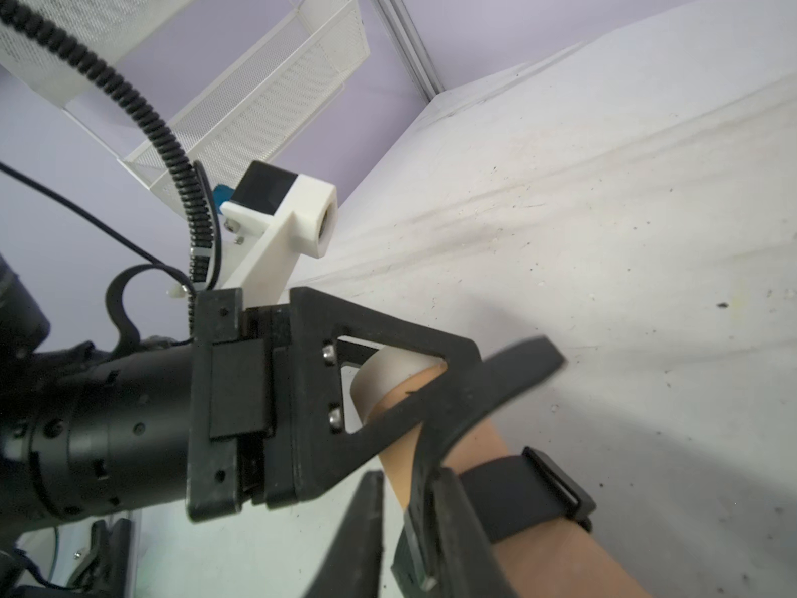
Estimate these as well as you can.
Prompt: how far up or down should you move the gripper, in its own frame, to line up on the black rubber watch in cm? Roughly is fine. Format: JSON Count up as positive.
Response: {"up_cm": -2}

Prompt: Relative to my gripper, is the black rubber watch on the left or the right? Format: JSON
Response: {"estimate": "right"}

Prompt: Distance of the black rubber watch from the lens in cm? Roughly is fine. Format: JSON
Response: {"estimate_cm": 11}

